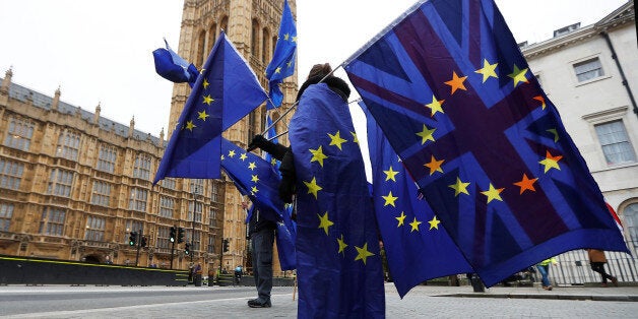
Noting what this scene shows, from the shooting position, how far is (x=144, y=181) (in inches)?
1395

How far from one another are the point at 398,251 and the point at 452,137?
4.12 feet

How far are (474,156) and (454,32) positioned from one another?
100cm

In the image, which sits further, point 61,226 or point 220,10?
point 220,10

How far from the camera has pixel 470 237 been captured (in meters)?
2.19

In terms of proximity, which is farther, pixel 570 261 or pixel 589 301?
pixel 570 261

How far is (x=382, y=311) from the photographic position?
2.35 meters

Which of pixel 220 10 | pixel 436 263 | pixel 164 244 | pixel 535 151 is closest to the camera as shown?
pixel 535 151

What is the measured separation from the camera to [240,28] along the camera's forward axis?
45.4 meters

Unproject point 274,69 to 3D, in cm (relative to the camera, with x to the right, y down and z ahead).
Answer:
(-85, -174, 645)

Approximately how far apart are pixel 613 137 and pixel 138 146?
3885cm

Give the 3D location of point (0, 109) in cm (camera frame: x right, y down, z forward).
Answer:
(-2473, -390, 2592)

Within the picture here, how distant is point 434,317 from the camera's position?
3797mm

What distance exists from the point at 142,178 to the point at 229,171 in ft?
116

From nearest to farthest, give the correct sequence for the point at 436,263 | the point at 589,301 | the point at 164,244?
the point at 436,263 → the point at 589,301 → the point at 164,244

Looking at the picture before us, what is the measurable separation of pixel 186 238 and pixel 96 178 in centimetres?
1124

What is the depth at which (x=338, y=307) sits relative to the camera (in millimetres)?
2213

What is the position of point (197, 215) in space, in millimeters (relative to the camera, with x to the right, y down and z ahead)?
(-14181, 6586, 39000)

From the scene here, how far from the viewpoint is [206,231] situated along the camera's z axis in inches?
1537

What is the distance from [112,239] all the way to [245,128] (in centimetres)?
1844

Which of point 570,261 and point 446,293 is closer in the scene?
point 446,293

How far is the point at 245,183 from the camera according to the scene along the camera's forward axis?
4.76 meters

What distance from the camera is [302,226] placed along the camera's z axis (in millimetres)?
2373
